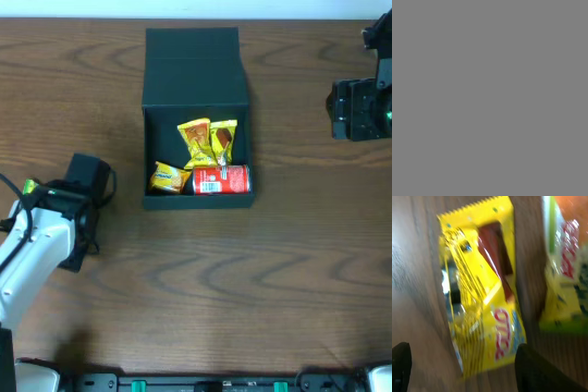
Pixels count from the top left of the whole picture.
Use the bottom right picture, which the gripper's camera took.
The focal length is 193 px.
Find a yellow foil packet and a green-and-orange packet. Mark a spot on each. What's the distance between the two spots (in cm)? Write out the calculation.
Yellow foil packet: at (478, 286), depth ≈ 11.5 cm
Green-and-orange packet: at (581, 268), depth ≈ 11.5 cm
Offset across the image ≈ 6.3 cm
Depth offset = 11.5 − 11.5 = 0.0 cm
Distance = √(offset across the image² + depth offset²) = √(6.3² + 0.0²) = 6.3 cm
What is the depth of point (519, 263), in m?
0.135
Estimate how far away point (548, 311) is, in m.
0.132
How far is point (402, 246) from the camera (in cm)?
13.2
